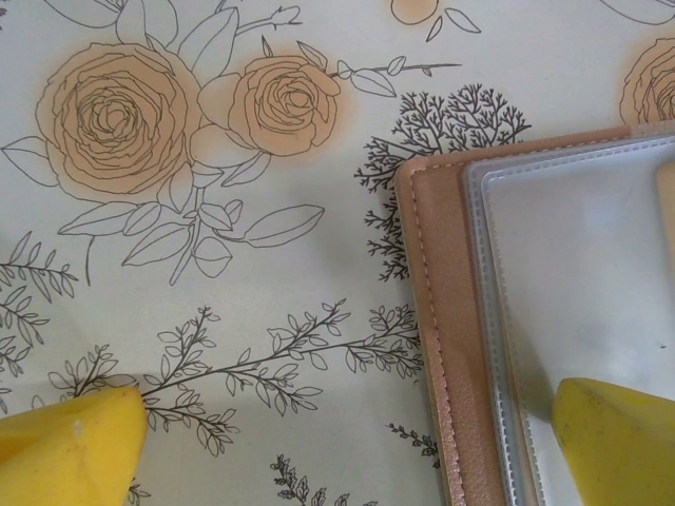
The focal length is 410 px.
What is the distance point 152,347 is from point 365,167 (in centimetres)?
6.8

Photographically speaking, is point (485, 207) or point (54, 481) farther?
point (485, 207)

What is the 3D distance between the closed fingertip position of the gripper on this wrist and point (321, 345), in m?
0.01

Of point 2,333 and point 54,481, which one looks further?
point 2,333

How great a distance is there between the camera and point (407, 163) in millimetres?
96

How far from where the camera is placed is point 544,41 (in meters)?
0.11

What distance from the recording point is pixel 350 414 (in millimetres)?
100

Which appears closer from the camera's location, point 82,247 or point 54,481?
point 54,481

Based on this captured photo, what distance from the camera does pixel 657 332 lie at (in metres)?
0.10

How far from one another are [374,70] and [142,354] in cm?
9.1

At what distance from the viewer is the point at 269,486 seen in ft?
0.32

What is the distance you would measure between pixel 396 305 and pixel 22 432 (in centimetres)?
7.8

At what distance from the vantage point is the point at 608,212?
10.2cm

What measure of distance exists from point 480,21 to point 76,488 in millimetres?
136

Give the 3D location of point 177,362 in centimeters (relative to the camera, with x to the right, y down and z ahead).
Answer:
(-4.0, 2.6, 9.9)

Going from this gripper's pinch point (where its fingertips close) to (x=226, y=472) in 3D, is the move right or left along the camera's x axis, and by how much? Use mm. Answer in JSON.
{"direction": "left", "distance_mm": 30}

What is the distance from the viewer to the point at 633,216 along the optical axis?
0.10m

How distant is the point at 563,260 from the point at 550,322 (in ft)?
0.05

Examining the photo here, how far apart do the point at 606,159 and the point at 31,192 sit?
5.63 inches

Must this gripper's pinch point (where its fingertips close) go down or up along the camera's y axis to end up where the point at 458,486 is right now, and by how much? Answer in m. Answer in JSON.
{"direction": "down", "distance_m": 0.021}

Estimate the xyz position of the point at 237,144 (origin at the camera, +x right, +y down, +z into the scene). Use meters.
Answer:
(-0.026, -0.027, 0.102)

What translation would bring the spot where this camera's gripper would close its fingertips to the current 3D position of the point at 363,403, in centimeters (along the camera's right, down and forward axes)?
(0.4, 0.2, 0.6)

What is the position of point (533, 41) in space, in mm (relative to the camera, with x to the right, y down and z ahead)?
(50, -55, 106)

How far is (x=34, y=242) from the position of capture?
0.326 feet

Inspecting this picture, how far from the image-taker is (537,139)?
10.4 centimetres
